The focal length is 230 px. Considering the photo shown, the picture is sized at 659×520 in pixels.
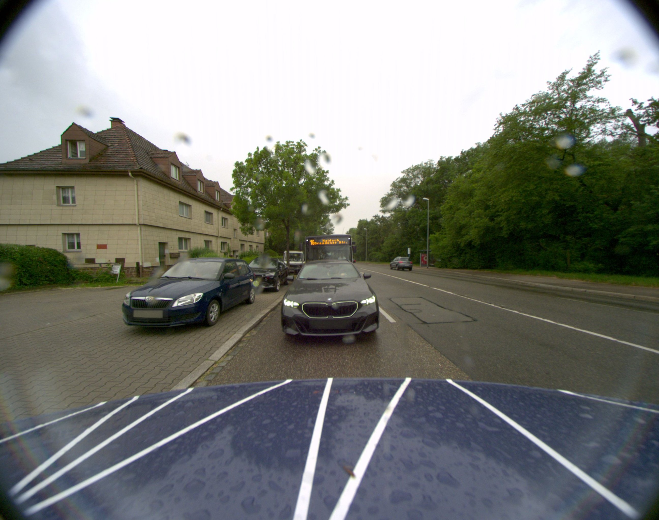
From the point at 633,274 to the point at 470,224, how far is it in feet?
36.5

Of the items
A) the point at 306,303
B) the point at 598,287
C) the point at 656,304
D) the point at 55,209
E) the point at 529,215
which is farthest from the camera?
the point at 529,215

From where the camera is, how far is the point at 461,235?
30.0m

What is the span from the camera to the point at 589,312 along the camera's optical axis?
682cm

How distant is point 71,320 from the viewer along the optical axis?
5831 millimetres

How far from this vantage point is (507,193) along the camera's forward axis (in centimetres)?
1560

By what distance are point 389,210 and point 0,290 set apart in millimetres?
49743

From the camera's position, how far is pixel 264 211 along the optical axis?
1379 centimetres

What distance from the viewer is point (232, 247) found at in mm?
26817

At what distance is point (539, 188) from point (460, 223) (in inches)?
368

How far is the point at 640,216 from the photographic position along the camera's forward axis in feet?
39.8

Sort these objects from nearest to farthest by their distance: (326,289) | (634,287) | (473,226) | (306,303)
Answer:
1. (306,303)
2. (326,289)
3. (634,287)
4. (473,226)

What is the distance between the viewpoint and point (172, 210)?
1611 cm

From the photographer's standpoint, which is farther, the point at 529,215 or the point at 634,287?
the point at 529,215

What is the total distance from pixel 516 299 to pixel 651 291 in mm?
7340

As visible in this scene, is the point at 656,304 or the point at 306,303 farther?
the point at 656,304

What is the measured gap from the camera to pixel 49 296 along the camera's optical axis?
31.8 ft

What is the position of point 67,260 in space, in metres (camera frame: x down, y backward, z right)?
(-0.12, -12.15, -13.81)

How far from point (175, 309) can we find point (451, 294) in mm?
9812

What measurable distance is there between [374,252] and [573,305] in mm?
64088

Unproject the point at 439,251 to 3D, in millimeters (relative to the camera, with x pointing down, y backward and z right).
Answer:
(-1575, -33675, 15826)

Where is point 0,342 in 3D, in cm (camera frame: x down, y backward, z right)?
(152, -437, -625)
